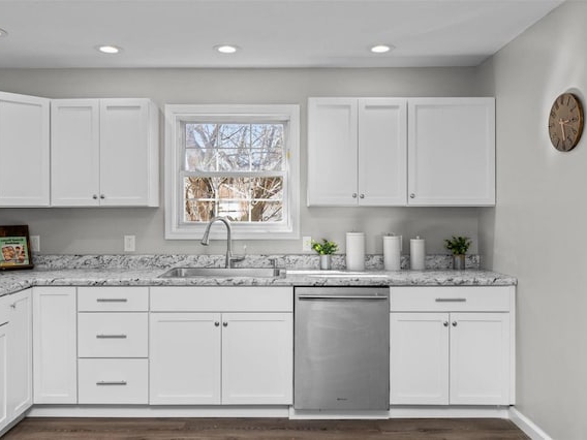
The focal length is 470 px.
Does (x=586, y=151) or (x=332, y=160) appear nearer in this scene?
(x=586, y=151)

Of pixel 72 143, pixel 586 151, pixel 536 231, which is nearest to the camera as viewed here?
pixel 586 151

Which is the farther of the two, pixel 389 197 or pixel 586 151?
pixel 389 197

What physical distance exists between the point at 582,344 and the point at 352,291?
120 centimetres

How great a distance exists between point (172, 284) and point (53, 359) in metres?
0.87

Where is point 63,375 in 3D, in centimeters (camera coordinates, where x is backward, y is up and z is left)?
(-290, -96, 142)

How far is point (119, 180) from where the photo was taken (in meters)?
3.24

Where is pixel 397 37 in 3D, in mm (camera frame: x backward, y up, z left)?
(-2938, 1133, -645)

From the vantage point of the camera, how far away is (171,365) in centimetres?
290

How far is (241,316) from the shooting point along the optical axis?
2902 mm

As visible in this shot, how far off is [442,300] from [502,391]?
680 millimetres

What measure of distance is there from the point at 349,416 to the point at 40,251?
2.51 meters

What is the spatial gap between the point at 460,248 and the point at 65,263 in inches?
114

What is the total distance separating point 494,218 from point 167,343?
2.32 m

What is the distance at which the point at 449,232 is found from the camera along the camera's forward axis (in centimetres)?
356

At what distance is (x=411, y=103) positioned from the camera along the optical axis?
10.7 ft

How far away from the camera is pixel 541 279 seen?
2.65 meters

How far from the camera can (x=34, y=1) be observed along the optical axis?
2.40 m

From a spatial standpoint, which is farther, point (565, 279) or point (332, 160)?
point (332, 160)

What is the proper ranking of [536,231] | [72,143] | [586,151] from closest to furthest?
[586,151] → [536,231] → [72,143]

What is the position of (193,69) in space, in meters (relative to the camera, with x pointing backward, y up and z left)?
(-3.52, 1.13, 0.75)

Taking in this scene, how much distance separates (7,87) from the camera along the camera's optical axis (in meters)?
3.49

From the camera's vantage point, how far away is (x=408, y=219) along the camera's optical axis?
3559 millimetres
